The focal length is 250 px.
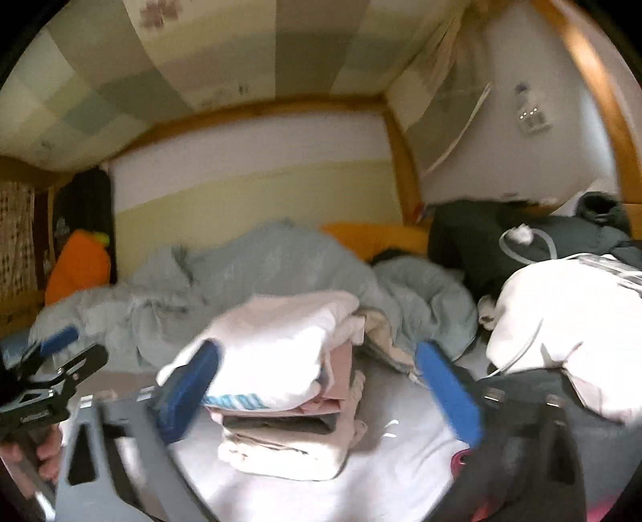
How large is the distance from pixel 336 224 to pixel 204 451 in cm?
97.8

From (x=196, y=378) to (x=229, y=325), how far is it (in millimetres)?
232

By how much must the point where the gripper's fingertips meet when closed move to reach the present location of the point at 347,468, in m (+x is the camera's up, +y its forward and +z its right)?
(-0.188, 0.086, 0.031)

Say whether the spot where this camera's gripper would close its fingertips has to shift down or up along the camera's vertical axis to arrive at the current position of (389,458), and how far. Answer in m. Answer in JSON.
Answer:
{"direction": "down", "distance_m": 0.177}

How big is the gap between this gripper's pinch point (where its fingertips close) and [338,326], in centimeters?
18.8

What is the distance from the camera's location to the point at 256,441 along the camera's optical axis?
0.849 ft

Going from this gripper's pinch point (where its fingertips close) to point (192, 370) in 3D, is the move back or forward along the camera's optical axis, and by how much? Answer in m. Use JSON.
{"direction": "back", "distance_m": 0.046}

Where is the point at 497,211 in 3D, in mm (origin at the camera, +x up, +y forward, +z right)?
(141, 462, 420)

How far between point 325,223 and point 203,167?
0.65m

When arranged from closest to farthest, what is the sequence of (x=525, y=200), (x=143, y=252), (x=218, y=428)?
(x=218, y=428), (x=525, y=200), (x=143, y=252)

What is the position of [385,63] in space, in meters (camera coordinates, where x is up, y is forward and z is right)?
(0.821, 0.691, 0.261)

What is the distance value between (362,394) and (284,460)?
16.5 cm

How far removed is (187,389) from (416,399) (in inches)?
12.89

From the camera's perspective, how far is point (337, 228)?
3.417 feet

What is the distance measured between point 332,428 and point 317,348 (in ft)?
0.41

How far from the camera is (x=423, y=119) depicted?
2.766 feet

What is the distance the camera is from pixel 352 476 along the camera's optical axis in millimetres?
201

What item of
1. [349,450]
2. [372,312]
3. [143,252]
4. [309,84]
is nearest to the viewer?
[349,450]

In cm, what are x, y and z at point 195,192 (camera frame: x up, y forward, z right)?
(37.3, 101.5, -58.3)

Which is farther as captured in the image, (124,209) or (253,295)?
(124,209)

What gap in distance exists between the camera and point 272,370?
0.20 m

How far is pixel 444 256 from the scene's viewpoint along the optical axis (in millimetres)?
591

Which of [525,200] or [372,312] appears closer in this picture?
[372,312]

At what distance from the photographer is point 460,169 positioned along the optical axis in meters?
0.80

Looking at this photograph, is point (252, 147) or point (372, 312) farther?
point (252, 147)

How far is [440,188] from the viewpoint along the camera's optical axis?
0.94 metres

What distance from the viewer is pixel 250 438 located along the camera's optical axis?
263 mm
